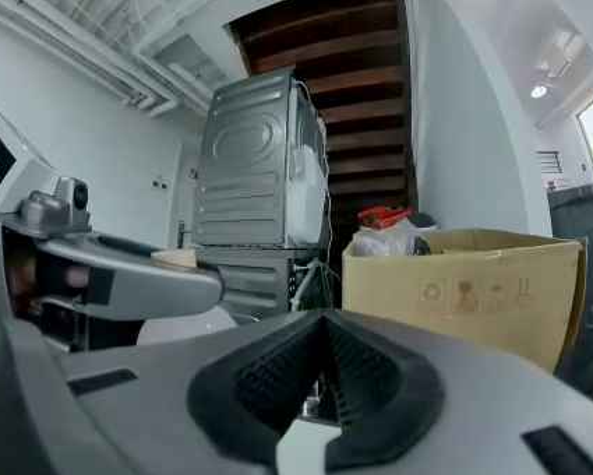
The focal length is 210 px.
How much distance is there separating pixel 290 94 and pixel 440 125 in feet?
3.273

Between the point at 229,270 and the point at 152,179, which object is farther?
the point at 152,179

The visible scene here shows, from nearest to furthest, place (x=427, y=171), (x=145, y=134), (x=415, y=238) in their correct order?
(x=415, y=238)
(x=427, y=171)
(x=145, y=134)

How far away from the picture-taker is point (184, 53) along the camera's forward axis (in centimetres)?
143.7

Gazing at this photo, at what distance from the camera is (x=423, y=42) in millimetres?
954

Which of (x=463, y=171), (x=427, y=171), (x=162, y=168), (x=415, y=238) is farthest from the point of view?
(x=162, y=168)

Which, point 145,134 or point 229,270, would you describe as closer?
point 229,270

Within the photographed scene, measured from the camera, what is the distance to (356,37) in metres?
1.091

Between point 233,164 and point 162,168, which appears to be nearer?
point 233,164

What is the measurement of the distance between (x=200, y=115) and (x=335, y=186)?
6.366 feet

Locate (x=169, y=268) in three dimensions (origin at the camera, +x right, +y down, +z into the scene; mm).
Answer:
(-72, 19, 115)

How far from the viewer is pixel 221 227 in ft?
2.846

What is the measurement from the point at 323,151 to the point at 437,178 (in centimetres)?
89.0

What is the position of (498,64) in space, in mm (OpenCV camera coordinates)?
(752, -627, 417)

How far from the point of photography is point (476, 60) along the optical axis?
0.477 metres

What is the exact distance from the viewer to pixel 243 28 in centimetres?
120.9

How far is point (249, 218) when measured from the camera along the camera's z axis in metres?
0.820

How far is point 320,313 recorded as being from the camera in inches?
4.37

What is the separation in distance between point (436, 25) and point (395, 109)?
0.727m

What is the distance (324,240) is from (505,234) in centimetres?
76.4

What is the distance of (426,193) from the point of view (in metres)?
1.645

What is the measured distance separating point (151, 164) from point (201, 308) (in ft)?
8.606

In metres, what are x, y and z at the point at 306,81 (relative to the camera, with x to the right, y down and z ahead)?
(0.053, -1.282, 1.471)
